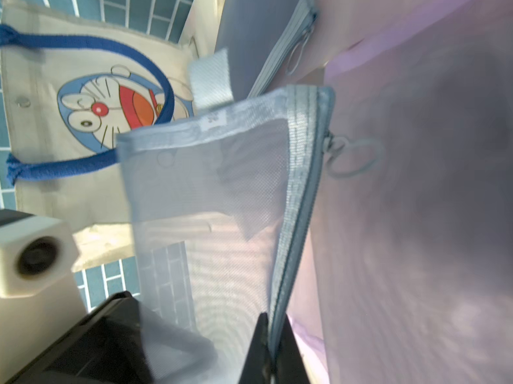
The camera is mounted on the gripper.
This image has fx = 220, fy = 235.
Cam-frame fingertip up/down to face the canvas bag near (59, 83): Up.
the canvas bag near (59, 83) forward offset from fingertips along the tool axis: 227 millimeters.
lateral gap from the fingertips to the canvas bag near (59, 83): Left: 252 millimeters.
